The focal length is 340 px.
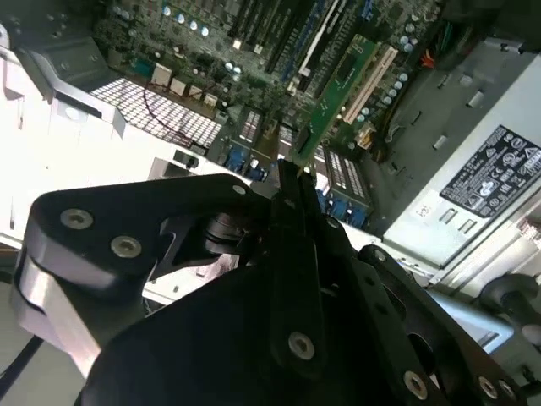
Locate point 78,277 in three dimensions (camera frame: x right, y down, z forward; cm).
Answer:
(-4.0, 1.6, 7.0)

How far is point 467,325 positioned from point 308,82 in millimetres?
470

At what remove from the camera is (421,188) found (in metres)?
0.264

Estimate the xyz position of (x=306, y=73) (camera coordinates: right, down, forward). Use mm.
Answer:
(34, -115, 302)

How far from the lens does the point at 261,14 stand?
333mm

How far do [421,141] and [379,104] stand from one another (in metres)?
0.095

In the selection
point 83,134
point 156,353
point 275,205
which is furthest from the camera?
point 83,134

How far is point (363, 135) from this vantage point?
370 millimetres

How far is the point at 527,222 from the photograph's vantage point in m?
0.441

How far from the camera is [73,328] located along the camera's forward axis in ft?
0.228

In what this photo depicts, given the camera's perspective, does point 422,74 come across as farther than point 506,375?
Yes

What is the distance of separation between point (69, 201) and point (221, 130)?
0.908ft

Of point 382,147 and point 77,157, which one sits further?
point 77,157

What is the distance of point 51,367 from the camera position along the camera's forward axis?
1688mm

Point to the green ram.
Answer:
[337,89]

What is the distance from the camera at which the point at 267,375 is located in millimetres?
62

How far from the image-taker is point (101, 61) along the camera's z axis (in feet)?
1.040
